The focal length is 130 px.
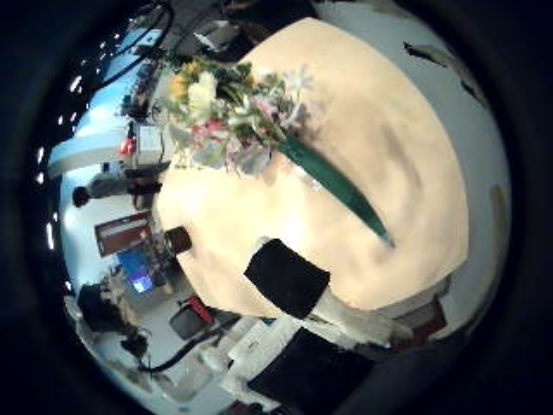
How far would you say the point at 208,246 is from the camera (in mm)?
443

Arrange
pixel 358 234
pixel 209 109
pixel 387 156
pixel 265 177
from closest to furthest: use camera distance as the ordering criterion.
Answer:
pixel 209 109
pixel 387 156
pixel 358 234
pixel 265 177

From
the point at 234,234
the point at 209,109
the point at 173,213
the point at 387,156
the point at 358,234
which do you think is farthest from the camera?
the point at 173,213

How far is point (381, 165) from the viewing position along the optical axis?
0.562 ft

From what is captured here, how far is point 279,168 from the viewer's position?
25.8 cm

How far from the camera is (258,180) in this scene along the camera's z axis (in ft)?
0.939

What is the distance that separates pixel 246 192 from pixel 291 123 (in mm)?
192

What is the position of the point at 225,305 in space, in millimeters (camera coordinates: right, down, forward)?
(-228, 489, 511)

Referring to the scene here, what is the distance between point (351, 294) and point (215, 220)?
1.395 ft

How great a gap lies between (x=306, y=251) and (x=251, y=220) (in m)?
0.149

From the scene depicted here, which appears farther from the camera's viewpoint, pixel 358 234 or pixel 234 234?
pixel 234 234

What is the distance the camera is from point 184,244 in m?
0.481

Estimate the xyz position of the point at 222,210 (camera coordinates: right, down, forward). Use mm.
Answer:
(-146, 16, 362)

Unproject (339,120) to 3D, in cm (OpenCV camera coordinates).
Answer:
(11.7, -14.7, 18.7)

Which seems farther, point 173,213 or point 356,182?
point 173,213

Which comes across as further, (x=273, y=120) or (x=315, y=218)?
(x=315, y=218)

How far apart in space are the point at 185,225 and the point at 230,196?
339mm

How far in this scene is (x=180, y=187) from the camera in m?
0.467

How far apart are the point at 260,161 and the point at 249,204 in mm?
108

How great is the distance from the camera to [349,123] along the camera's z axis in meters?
0.180

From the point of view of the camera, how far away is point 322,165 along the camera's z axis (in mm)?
170

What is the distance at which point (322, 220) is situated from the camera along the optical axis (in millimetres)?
238

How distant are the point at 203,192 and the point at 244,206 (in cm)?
17.8
